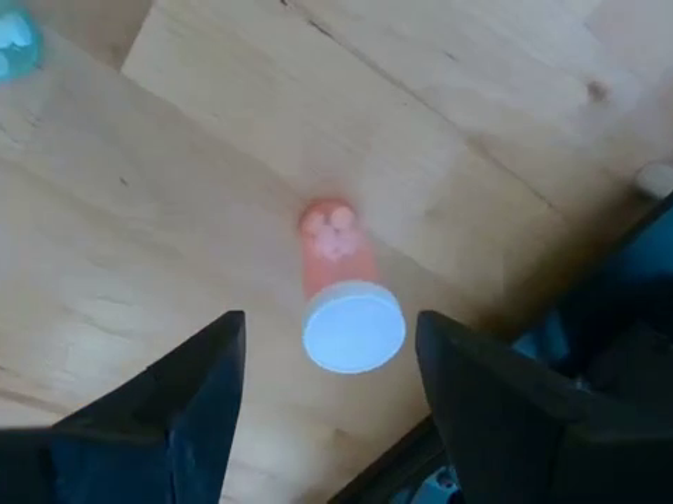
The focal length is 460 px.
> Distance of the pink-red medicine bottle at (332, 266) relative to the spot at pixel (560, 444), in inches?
3.1 inches
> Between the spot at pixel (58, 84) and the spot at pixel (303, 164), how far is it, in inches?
3.3 inches
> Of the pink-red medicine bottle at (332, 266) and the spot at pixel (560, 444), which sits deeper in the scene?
the pink-red medicine bottle at (332, 266)
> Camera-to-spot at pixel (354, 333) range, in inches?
4.6 inches
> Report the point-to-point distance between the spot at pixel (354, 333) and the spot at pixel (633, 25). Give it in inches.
5.3 inches
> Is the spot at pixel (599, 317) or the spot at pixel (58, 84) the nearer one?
the spot at pixel (58, 84)
